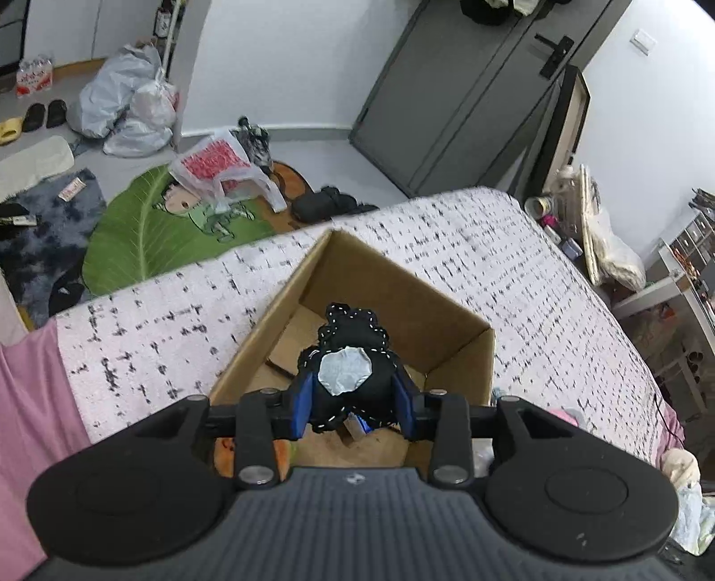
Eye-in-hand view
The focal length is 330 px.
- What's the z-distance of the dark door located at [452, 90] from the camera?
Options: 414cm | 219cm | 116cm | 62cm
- 116cm
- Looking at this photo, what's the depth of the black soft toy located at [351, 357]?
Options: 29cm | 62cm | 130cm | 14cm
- 14cm
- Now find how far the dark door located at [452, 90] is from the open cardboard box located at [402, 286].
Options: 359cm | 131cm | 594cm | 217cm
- 131cm
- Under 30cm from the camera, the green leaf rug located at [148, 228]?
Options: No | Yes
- No
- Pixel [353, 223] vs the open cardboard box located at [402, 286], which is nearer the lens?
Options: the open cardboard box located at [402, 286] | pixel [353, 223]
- the open cardboard box located at [402, 286]
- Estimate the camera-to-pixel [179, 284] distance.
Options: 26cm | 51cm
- 26cm
